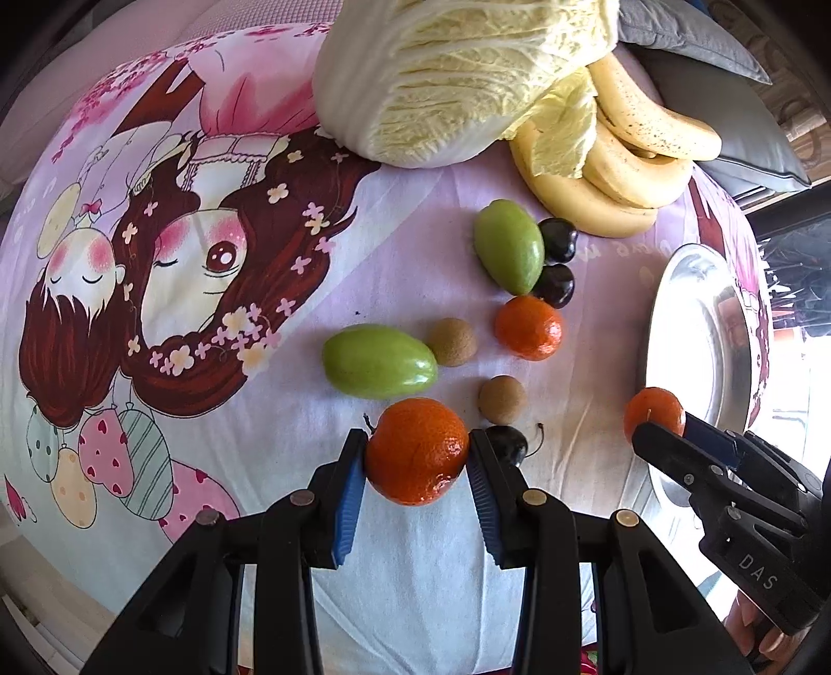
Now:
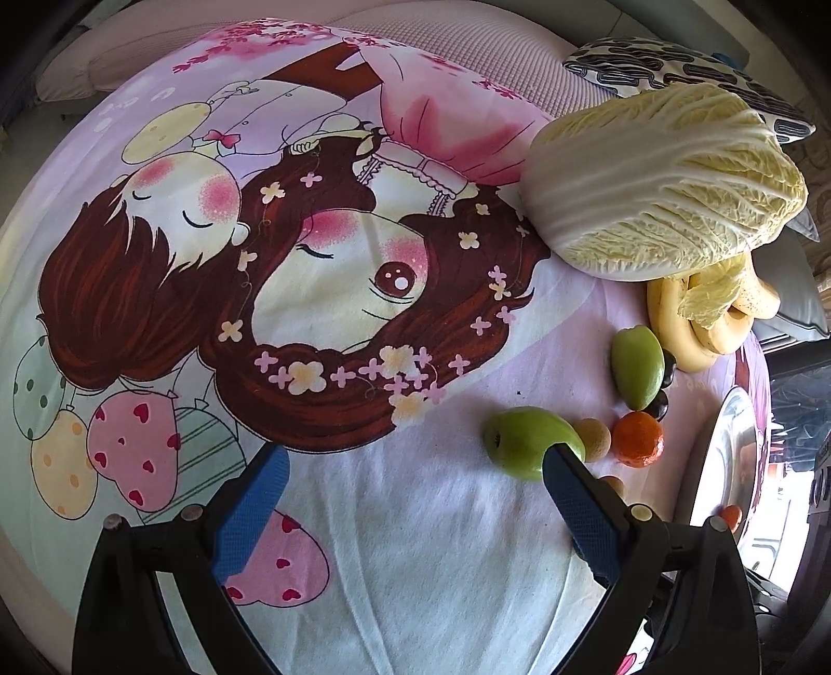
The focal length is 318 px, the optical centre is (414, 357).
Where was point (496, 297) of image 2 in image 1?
[313, 232]
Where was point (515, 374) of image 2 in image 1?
[348, 296]
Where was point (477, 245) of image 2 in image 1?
[286, 194]
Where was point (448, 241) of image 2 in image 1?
[259, 203]
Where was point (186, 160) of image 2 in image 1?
[73, 238]
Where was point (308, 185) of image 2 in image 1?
[149, 214]
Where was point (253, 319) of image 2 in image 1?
[143, 331]
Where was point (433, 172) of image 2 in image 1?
[244, 147]
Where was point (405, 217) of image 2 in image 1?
[223, 200]
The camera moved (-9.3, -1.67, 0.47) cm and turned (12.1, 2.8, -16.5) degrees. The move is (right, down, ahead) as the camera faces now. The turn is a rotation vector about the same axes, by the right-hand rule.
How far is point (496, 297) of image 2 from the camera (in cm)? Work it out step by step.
In image 1: (313, 232)
Lens distortion: too large to triangulate
Depth ≈ 16.9 cm
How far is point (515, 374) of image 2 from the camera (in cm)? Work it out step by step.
In image 1: (348, 296)
Lens distortion: small
Without the rotation = (348, 296) rotated by (-12.1, -2.8, 16.5) degrees = (344, 345)
Parallax in x = 344 - 515 = -171 px
Pixels from centre = 344 - 414 = -70 px
Depth = (focal length · move right - pixels from centre · move ahead) / parallax = (318 · (-9.3) - (-70) · 0.47) / (-171) = (-2957.4 - (-32.9)) / (-171) = -2924.5 / (-171) = 17.1 cm
